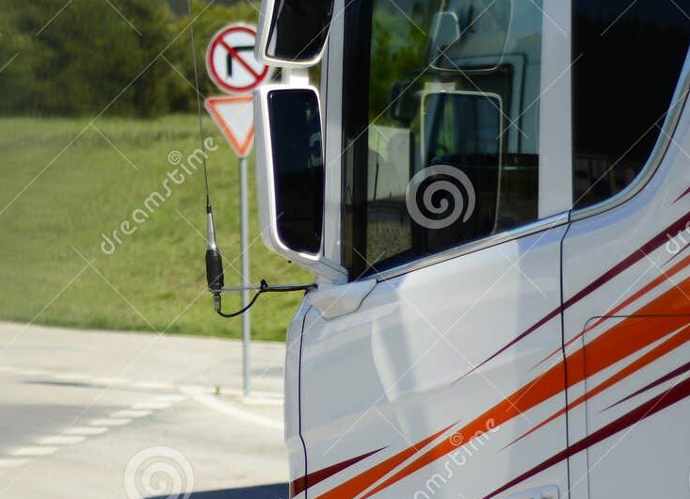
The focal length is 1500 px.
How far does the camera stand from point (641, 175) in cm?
341

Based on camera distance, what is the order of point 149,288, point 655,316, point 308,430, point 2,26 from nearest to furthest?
point 655,316, point 308,430, point 149,288, point 2,26

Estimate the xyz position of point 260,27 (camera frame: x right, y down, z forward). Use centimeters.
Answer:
(-22, -56, 389)

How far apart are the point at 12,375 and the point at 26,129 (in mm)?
28365

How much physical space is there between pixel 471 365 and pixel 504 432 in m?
0.18

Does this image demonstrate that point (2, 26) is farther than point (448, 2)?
Yes

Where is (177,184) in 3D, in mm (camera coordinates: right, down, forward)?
(-4506, -1752, 40529)

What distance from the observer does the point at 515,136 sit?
11.9ft

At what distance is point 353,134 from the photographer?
3.94 m

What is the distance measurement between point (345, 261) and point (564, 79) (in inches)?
30.0

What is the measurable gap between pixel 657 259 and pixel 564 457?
1.59ft

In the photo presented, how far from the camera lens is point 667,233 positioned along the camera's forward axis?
10.9ft

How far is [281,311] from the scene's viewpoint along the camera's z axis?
2906 cm

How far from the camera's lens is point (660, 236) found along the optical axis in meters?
3.34

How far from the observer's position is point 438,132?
377 centimetres

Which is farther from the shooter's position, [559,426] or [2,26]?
[2,26]

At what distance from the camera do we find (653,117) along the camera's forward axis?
3430 mm

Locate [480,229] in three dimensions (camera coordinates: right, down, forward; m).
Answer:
(0.33, -0.05, 3.66)

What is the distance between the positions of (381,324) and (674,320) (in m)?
0.78

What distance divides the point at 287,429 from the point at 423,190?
756 mm

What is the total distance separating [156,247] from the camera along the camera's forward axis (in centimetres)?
3601

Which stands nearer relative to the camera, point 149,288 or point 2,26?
point 149,288

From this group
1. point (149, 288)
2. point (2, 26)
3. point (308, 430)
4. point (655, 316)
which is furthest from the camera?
point (2, 26)
